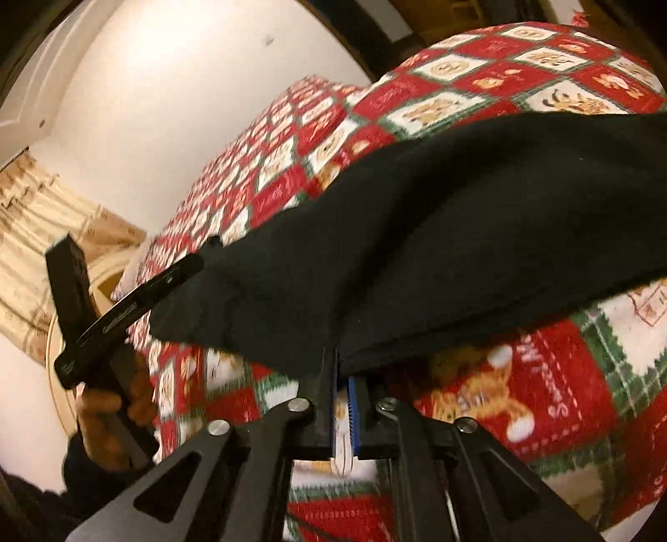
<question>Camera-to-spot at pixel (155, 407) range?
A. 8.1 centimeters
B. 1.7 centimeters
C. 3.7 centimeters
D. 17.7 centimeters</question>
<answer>D. 17.7 centimeters</answer>
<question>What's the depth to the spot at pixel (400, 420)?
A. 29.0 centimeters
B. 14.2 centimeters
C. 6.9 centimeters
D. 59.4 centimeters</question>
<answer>C. 6.9 centimeters</answer>
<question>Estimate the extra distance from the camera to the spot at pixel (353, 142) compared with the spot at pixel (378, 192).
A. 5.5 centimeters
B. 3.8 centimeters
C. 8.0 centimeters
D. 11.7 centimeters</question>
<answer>C. 8.0 centimeters</answer>
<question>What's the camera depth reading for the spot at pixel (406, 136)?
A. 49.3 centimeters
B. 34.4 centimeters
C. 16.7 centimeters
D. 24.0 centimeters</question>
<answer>C. 16.7 centimeters</answer>
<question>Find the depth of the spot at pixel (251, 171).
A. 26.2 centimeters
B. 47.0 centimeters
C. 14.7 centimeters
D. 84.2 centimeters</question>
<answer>B. 47.0 centimeters</answer>
